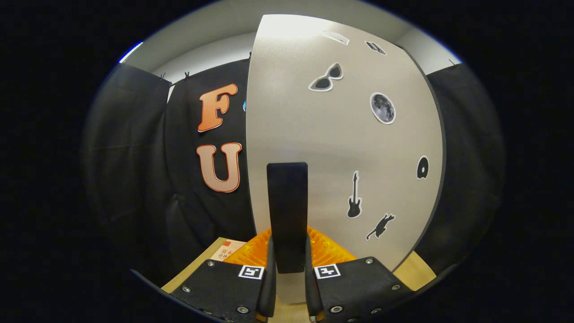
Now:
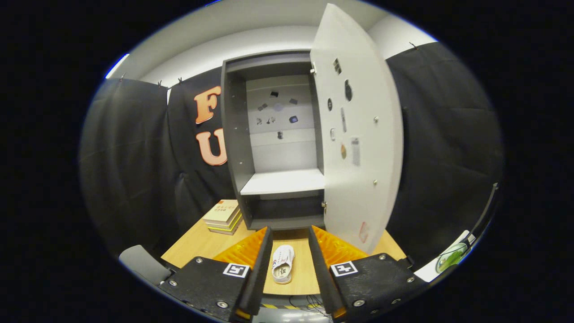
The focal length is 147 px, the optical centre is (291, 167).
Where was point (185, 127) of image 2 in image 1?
[185, 135]
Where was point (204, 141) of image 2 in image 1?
[207, 157]
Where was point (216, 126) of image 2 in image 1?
[226, 139]
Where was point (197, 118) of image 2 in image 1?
[201, 124]
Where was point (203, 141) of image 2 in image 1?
[206, 157]
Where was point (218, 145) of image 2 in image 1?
[225, 165]
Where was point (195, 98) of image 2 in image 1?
[201, 97]
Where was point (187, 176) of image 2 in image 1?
[183, 199]
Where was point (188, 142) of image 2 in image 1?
[186, 155]
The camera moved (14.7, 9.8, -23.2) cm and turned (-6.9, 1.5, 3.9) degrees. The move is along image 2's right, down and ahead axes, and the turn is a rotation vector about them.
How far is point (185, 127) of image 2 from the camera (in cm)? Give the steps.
In image 1: (185, 135)
Lens distortion: too large to triangulate
Depth ≈ 85.6 cm
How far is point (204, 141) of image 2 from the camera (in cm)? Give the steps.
In image 1: (207, 157)
Lens distortion: too large to triangulate
Depth ≈ 87.6 cm
